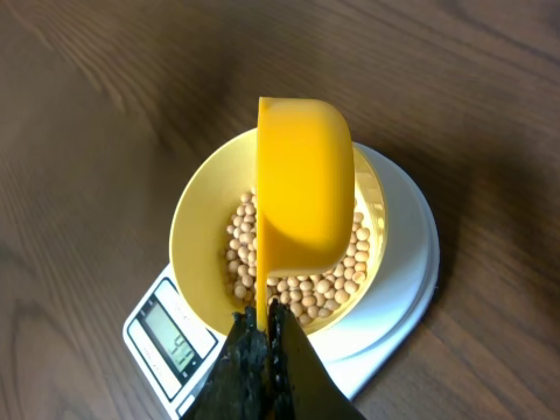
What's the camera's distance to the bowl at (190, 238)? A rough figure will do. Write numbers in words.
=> two hundred twenty-two millimetres
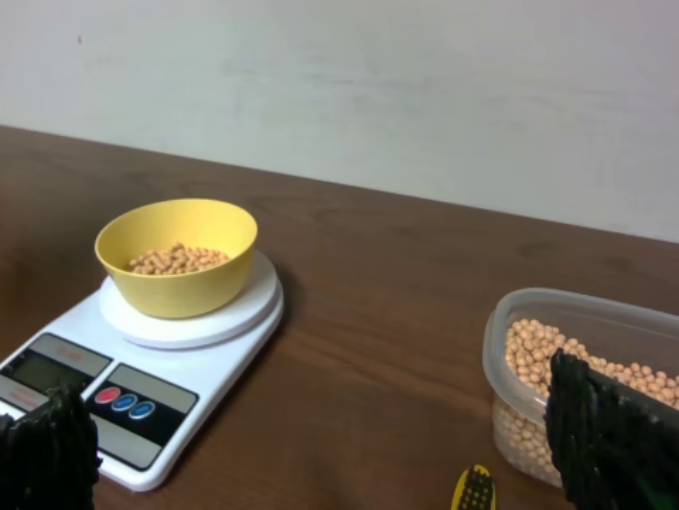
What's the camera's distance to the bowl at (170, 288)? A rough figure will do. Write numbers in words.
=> two hundred ninety-five millimetres
